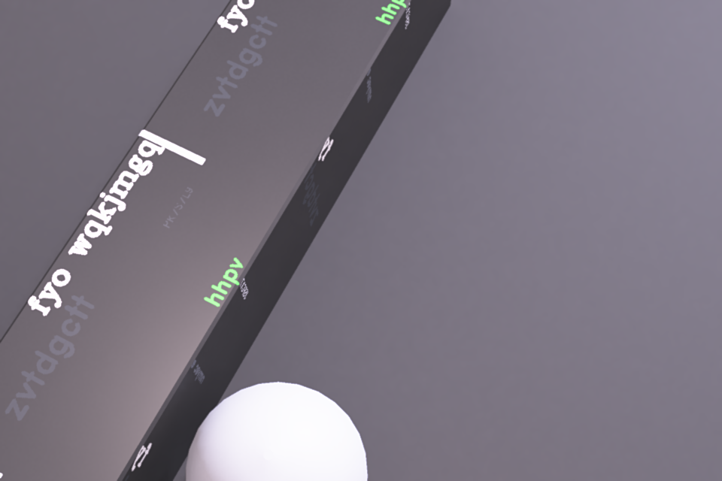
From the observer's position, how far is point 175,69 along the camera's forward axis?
1.076 feet

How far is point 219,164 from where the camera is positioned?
0.269 meters

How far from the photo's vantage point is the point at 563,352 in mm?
292

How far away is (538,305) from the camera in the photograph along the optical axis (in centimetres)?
29.8

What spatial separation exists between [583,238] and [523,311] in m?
0.028

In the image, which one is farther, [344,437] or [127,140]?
[127,140]

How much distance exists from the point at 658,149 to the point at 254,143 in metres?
0.120

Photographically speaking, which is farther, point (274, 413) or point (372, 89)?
point (372, 89)

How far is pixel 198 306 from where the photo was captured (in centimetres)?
25.5

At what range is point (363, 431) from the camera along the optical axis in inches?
11.22

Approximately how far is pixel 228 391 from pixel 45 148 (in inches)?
3.62

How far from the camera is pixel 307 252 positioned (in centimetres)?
30.5

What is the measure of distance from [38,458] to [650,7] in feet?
0.718

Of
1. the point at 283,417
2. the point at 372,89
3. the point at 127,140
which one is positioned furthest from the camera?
the point at 127,140

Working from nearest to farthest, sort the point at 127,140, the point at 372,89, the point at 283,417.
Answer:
the point at 283,417 → the point at 372,89 → the point at 127,140

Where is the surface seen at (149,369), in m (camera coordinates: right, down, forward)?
(-0.048, 0.029, 0.250)

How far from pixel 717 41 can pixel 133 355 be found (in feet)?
0.644

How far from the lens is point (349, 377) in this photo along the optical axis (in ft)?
0.954

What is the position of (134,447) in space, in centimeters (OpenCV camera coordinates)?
(-5.0, 4.6, 24.3)

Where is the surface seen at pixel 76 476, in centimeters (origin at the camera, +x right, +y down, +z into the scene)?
(-6.2, 5.2, 24.0)

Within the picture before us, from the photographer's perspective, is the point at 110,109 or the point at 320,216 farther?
the point at 110,109

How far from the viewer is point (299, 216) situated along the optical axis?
0.920 feet

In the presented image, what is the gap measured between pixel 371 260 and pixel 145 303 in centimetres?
7.2
